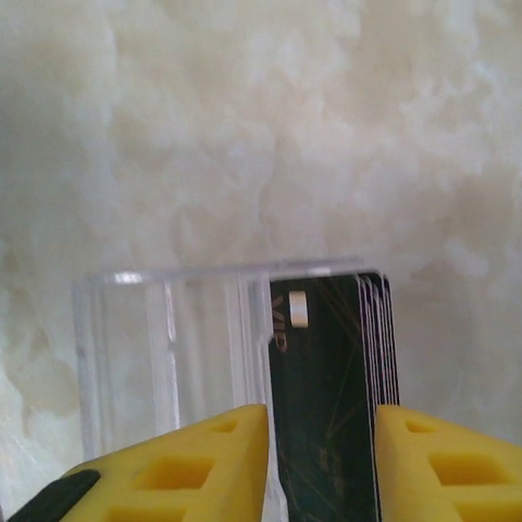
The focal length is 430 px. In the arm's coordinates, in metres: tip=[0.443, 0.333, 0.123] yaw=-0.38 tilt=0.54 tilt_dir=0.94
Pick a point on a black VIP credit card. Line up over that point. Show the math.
Black VIP credit card: pixel (326, 377)
Going straight down, the gripper lands at: (298, 381)
Offset right in the picture: about 0.009 m
Offset up in the picture: about 0.001 m
Picture right, in the arm's axes = (cos(yaw), sin(yaw)) = (cos(-0.38), sin(-0.38)) = (0.929, -0.371)
Picture up, in the arm's axes = (-sin(yaw), cos(yaw)) = (0.371, 0.929)
Move = offset right * picture right + offset up * picture up = 0.009 * (0.929, -0.371) + 0.001 * (0.371, 0.929) = (0.009, -0.002) m
New position = tip + move = (0.443, 0.333) + (0.009, -0.002) = (0.452, 0.331) m
Distance to move = sqrt(0.009^2 + (-0.002)^2) = 0.009 m
Lined up before moving (within 0.02 m)? 0.009 < 0.02, so yes
